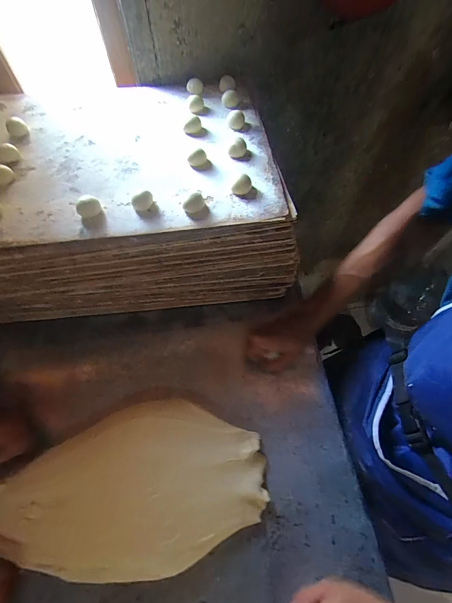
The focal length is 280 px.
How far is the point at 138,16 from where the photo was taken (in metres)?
0.541

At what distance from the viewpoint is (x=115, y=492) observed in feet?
1.242

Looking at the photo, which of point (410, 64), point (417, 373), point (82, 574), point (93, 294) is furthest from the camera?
point (410, 64)

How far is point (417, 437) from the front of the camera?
33.9cm

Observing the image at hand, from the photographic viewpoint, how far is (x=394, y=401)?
1.257ft

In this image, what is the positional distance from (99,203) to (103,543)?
45.7 centimetres

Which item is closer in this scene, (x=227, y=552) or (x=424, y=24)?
(x=227, y=552)

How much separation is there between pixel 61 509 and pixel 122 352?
0.776 feet

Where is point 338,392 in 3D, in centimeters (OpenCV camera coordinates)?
(19.0, 15.4, 47.5)

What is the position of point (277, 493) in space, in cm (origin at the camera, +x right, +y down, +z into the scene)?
(7.5, 27.8, 40.6)

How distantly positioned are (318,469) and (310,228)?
0.898 metres

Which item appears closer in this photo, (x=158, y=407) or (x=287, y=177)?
(x=158, y=407)

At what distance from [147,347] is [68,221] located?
24.6 centimetres

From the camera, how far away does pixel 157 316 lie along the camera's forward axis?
1.817 ft

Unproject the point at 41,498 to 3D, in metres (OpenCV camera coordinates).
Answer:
(-0.250, 0.267, 0.380)

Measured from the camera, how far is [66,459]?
405 millimetres

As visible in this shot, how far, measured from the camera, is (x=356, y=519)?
1.272 feet

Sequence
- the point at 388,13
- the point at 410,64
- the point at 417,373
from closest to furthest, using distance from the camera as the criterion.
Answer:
the point at 417,373 → the point at 388,13 → the point at 410,64

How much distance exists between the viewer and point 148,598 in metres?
0.355

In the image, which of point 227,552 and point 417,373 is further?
point 227,552

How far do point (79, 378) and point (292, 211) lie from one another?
46.0cm

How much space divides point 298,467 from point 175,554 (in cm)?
19.8

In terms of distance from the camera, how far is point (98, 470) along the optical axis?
0.394m
